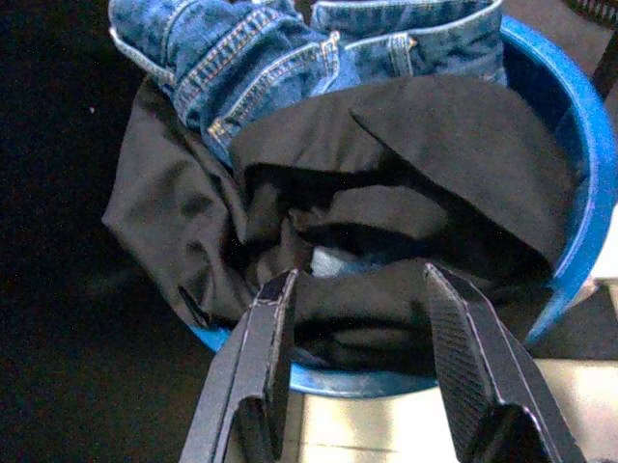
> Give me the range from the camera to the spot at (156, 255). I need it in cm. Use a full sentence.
Measured from the camera, the spot at (156, 255) is 23.0cm away.
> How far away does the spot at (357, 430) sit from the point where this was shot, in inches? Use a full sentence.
The spot at (357, 430) has a depth from the camera of 25.8in.
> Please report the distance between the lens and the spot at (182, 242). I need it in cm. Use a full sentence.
The camera is separated from the spot at (182, 242) by 23.4cm.
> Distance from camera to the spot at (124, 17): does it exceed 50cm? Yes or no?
No.
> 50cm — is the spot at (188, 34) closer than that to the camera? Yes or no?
Yes.
